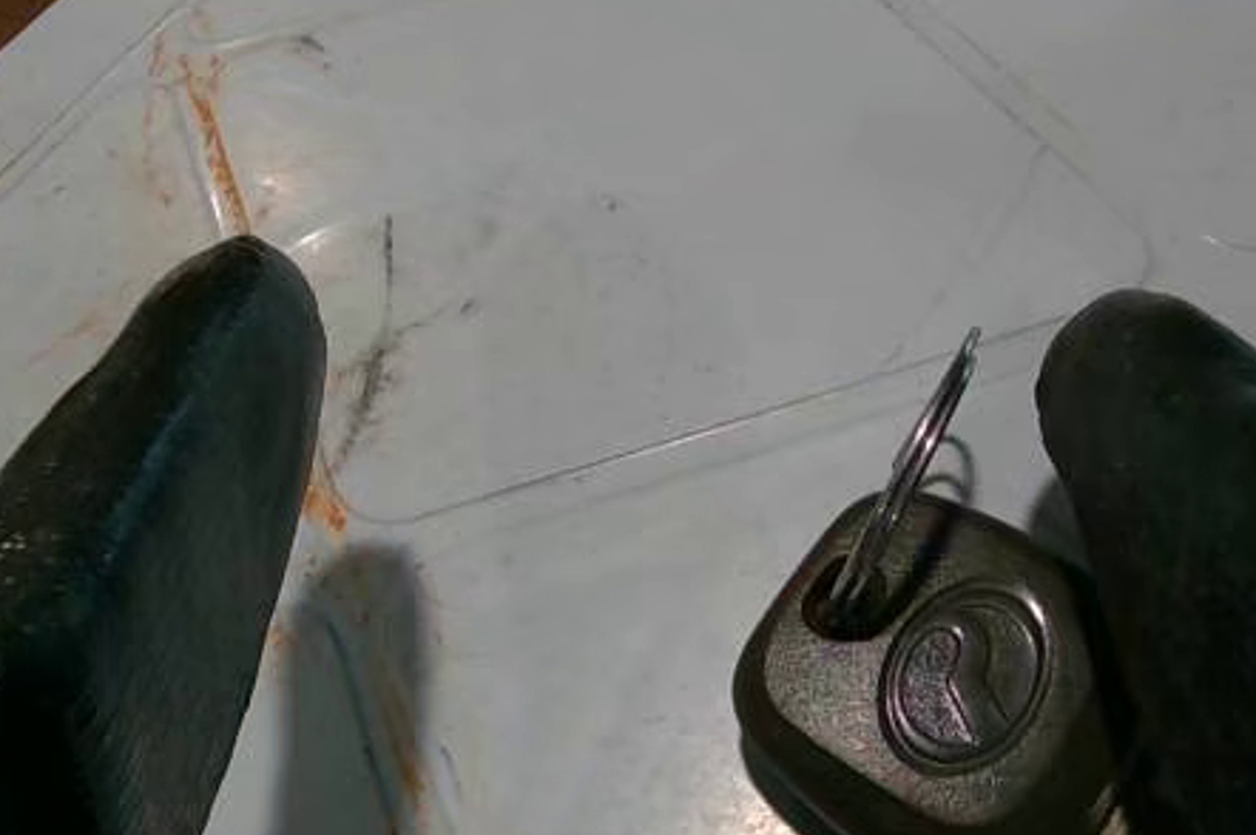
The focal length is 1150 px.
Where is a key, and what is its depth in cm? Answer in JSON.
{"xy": [916, 680], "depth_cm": 9.9}
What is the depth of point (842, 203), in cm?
14.9
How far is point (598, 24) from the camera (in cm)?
18.1
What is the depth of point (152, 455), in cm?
6.8
